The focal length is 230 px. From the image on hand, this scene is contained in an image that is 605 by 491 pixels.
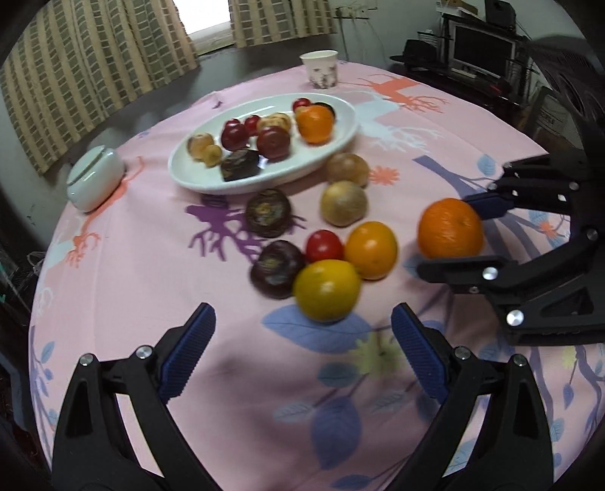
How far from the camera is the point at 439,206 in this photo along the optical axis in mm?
122

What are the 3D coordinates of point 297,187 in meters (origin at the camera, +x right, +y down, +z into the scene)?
(-0.005, -0.053, 0.230)

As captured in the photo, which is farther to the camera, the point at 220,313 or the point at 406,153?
the point at 406,153

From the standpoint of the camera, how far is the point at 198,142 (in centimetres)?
26.9

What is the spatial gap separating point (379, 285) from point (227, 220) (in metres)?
0.144

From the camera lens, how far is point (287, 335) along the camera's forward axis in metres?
0.146

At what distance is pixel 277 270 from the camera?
15.6 cm

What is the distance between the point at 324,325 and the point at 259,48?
44.57 inches

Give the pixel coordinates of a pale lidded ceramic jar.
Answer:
(95, 178)

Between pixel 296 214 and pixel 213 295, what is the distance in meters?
0.101

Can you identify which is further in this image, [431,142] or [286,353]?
[431,142]

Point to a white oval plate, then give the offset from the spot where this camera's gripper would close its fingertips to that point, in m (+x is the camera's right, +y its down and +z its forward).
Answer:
[212,178], offset (-0.108, -0.109, 0.127)

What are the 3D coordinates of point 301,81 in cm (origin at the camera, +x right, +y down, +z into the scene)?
(-0.3, -37.2, 45.3)

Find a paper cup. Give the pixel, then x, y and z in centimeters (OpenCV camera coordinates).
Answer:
(320,69), at (3.3, -32.4, 35.4)

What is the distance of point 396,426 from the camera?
0.312 ft

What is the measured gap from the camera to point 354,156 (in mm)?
200

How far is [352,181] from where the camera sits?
0.200 metres

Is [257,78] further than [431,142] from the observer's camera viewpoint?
Yes

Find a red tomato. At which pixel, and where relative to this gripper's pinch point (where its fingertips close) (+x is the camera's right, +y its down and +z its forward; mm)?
(324, 246), offset (15, -30, 28)

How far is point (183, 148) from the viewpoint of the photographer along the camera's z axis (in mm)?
288

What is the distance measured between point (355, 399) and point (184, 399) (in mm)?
116

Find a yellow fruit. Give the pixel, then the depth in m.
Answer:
(326, 289), 0.127 m
